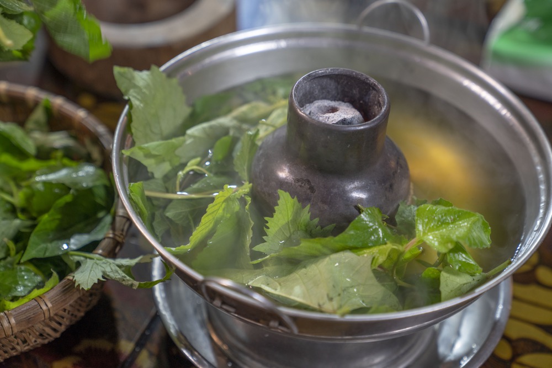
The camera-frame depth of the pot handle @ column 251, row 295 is 0.421 m.
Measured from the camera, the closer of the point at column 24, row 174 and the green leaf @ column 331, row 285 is the green leaf @ column 331, row 285.
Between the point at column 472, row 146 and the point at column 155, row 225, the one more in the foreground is the point at column 155, row 225.
